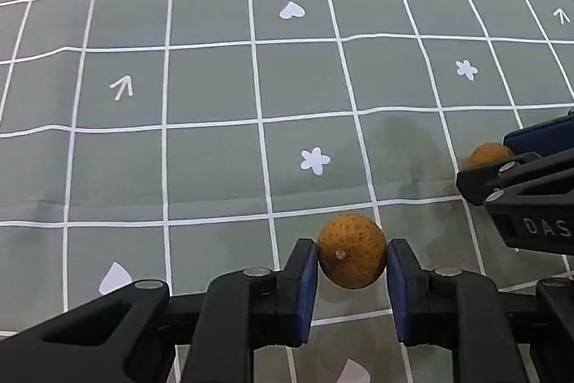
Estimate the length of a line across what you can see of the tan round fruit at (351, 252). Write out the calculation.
Real size ≈ 2.4 cm
Endpoints: (351, 213), (351, 289)
Size in the image = 289 − 213 = 76 px
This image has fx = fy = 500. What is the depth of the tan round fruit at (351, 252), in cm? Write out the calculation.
Depth = focal length × real size / size in the image = 500 × 2.4 / 76 = 15.8 cm
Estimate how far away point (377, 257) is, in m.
0.15
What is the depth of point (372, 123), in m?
0.25
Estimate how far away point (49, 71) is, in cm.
23.2
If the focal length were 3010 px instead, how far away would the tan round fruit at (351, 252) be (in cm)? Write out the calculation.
Depth = focal length × real size / size in the image = 3010 × 2.4 / 76 = 95.1 cm
